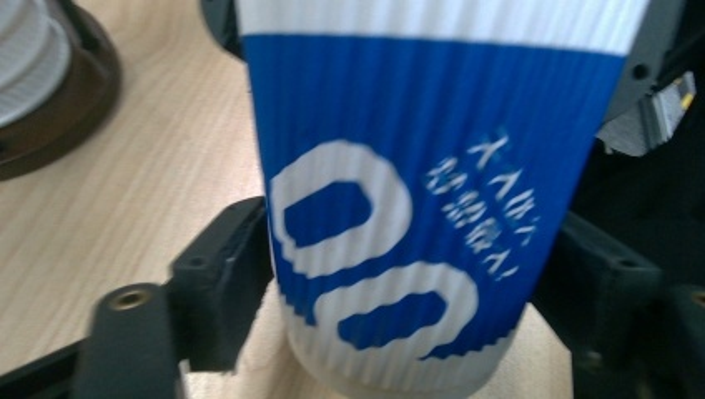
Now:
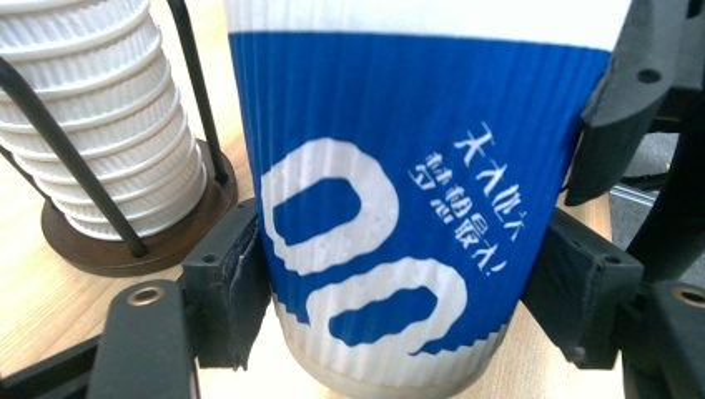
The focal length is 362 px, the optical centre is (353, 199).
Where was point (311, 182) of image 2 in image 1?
moved
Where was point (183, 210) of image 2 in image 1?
[40, 89]
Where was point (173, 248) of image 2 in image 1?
[39, 140]
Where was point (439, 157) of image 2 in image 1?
moved
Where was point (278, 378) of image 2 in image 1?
hidden
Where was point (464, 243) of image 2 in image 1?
moved
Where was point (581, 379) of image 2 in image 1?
hidden
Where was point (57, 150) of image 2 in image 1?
out of view
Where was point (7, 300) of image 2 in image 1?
out of view
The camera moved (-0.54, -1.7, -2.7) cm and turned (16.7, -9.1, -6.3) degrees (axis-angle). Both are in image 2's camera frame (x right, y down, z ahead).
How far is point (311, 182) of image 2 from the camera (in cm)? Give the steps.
In image 1: it moved, so can't triangulate
Depth by eye ≈ 5.5 cm
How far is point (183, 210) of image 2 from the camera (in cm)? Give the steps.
In image 1: (40, 89)
Lens distortion: small
Without the rotation = (40, 89) rotated by (-16.7, 9.1, 6.3) degrees = (147, 178)
Shift in x = 147 - 183 = -36 px
Pixels from centre = 147 - 353 = -206 px
Depth = (focal length * move right - pixels from centre * move ahead) / shift = (362 * (-0.54) - (-206) * (-2.7)) / (-36) = (-195.48 - 556.2) / (-36) = -751.68 / (-36) = 20.9 cm
